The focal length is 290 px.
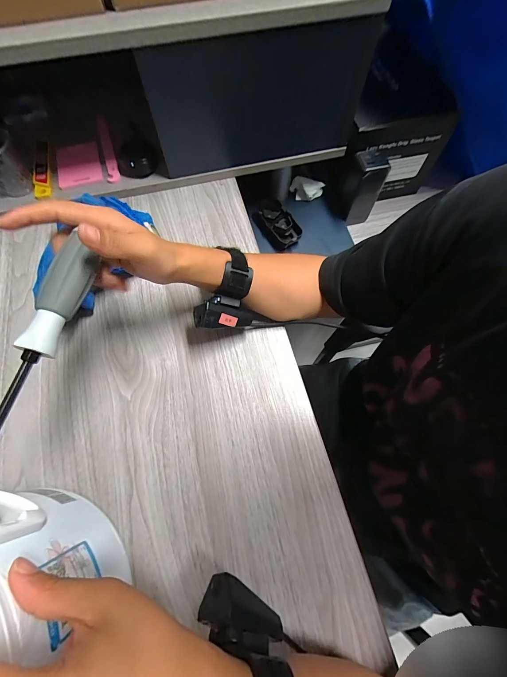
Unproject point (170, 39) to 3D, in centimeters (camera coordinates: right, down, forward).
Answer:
(-9.3, -33.5, 32.6)

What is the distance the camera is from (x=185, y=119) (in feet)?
1.436

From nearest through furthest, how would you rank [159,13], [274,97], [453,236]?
[453,236]
[159,13]
[274,97]

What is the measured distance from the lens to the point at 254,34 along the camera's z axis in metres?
0.342

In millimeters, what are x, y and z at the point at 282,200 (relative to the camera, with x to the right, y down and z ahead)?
(60, -283, 598)

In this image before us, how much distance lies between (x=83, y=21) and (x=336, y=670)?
65.0 cm

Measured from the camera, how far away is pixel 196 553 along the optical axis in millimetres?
305

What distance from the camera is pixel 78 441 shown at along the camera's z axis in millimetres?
345

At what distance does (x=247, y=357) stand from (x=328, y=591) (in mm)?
260

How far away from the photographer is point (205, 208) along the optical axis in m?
0.475

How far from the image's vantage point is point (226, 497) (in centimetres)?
32.5

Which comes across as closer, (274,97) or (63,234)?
(63,234)

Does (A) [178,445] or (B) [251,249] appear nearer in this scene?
(A) [178,445]

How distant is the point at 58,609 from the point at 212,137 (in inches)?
23.04

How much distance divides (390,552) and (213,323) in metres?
0.410

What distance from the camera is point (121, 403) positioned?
1.184 feet

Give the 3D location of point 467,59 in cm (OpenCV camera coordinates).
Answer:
(31.3, -40.7, 42.6)

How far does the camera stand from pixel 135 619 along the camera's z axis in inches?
6.24

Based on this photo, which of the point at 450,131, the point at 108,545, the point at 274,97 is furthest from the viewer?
the point at 450,131

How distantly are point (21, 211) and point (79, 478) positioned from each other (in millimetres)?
277

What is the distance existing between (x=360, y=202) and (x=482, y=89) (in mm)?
223

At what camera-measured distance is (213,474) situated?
1.093ft

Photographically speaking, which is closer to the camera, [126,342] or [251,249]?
[126,342]
